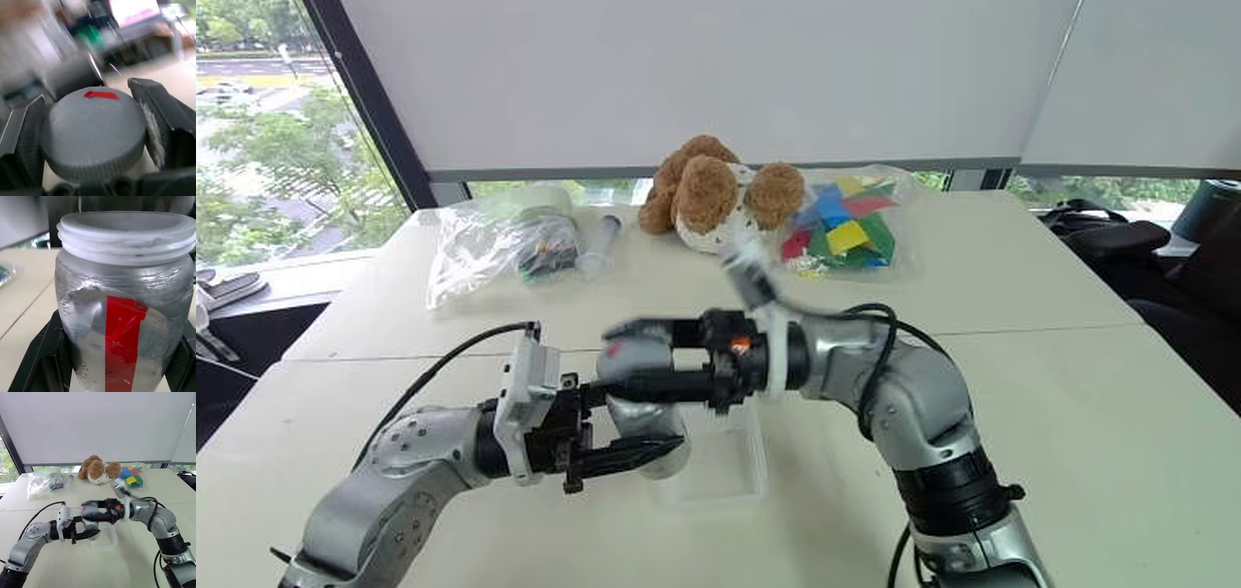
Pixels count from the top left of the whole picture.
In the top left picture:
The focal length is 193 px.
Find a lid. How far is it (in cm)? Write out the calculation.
Pixel: (93, 132)
Opposite edges: (41, 134), (144, 134)
Span in pixels = 144 - 41 = 103 px
Physical span ~ 4.2 cm
Distance from the camera = focal length * physical span / span in pixels = 193 * 4.2 / 103 = 7.9 cm
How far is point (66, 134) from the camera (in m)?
0.08
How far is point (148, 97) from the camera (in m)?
0.07
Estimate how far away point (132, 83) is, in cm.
9.5
